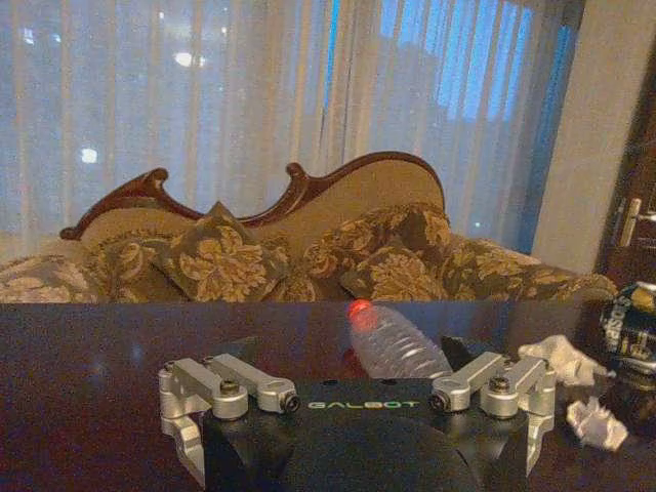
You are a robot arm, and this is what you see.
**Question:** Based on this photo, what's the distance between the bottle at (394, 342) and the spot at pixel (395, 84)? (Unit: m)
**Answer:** I'd say 2.517 m.

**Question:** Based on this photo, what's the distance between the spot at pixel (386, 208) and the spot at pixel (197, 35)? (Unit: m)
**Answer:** I'd say 1.403 m.

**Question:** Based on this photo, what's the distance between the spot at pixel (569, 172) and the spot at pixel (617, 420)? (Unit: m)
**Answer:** I'd say 2.348 m.

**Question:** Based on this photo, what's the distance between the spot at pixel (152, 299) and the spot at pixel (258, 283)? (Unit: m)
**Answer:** I'd say 0.369 m.

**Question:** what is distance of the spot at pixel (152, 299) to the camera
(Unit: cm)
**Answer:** Depth: 139.6 cm.

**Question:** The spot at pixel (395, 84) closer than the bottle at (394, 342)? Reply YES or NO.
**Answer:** NO

